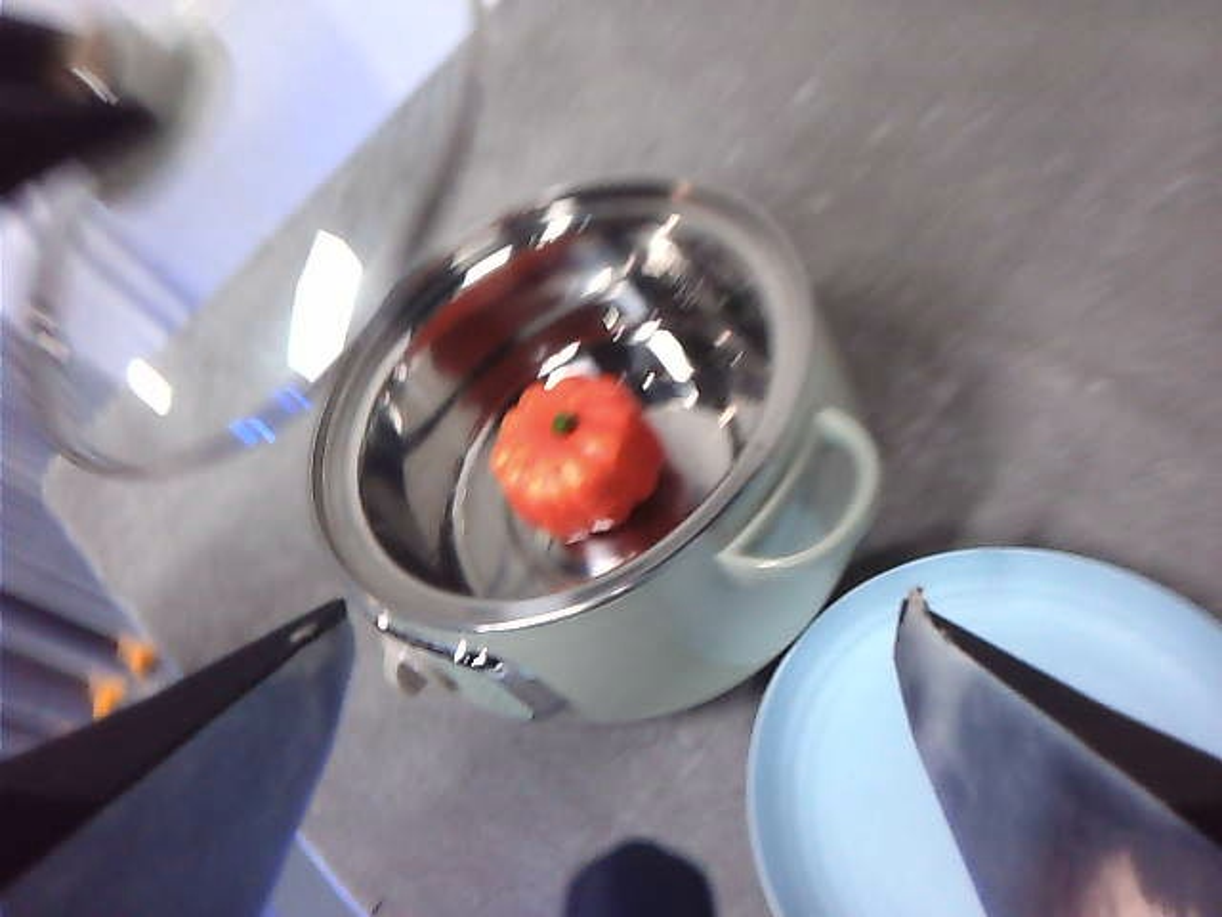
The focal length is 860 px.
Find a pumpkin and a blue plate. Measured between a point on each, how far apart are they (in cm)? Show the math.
Pumpkin: at (579, 451), depth: about 38.8 cm
Blue plate: at (841, 746), depth: about 37.3 cm
Offset in the image plane: about 17.1 cm
Depth offset = 38.8 - 37.3 = 1.5 cm
Total distance = sqrt(offset in the image plane^2 + depth offset^2) = sqrt(17.1^2 + 1.5^2) = 17.2 cm
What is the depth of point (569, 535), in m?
0.411
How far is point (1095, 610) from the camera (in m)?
0.351
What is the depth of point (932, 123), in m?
0.551
